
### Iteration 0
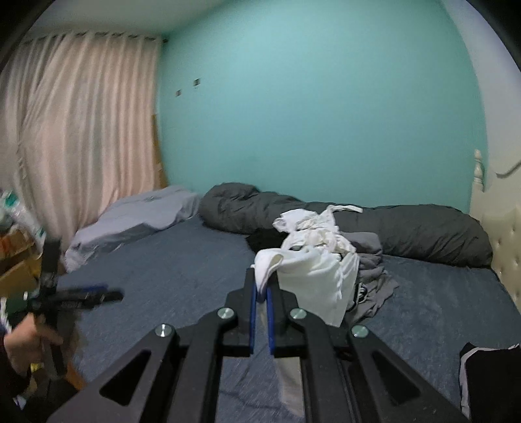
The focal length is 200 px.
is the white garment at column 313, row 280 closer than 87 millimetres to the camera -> no
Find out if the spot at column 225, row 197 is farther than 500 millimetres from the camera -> yes
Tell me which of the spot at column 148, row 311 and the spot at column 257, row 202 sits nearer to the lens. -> the spot at column 148, row 311

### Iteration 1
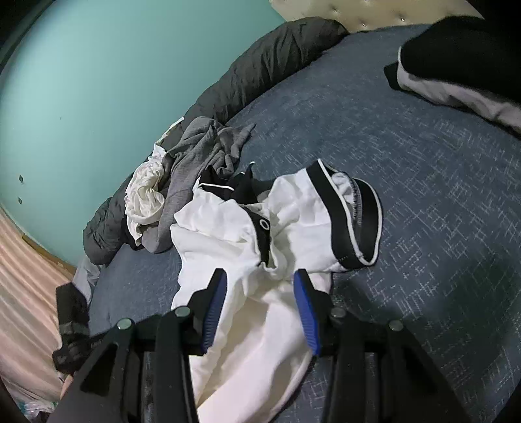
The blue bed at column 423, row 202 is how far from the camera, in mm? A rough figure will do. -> 118 millimetres
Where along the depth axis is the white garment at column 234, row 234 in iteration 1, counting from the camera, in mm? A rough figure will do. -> 210 millimetres
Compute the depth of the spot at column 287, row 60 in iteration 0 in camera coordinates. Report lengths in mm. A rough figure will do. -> 1014 millimetres
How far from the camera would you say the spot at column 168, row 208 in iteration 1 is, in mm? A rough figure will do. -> 414 millimetres
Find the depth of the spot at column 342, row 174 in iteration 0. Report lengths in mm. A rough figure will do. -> 1128 millimetres
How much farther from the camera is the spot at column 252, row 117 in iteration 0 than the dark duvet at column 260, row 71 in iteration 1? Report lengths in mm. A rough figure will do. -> 744 millimetres
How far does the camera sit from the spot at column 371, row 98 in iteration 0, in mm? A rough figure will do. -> 871 millimetres
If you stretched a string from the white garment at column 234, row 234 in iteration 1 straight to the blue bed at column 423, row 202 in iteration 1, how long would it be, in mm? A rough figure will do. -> 182 millimetres
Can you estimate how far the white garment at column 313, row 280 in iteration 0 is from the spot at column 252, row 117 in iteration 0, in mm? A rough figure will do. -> 1415 millimetres
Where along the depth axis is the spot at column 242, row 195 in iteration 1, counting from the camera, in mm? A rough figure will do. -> 240 millimetres
